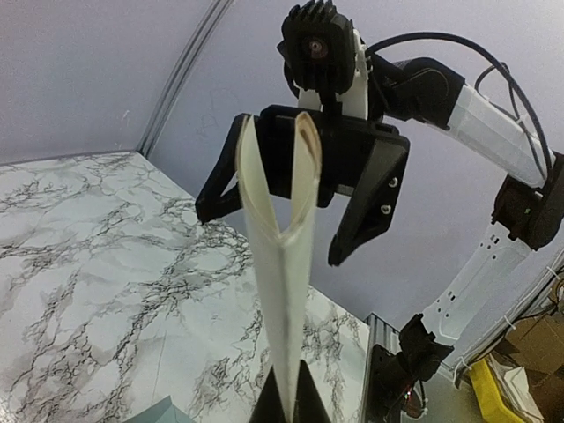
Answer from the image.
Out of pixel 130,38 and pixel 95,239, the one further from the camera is pixel 130,38.
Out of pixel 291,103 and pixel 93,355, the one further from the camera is pixel 291,103.
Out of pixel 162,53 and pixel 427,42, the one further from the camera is pixel 162,53.
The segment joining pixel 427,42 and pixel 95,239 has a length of 71.1 centimetres.
